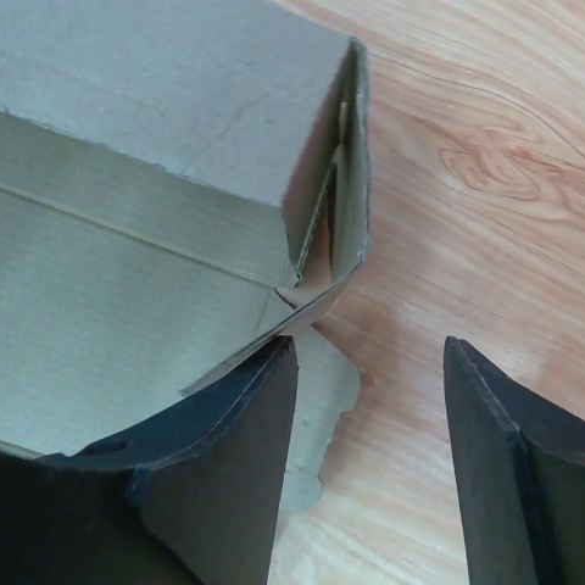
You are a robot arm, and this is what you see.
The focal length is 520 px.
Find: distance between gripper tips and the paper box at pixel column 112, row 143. 80 mm
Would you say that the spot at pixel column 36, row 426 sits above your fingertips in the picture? no
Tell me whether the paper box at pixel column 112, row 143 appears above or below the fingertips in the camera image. above
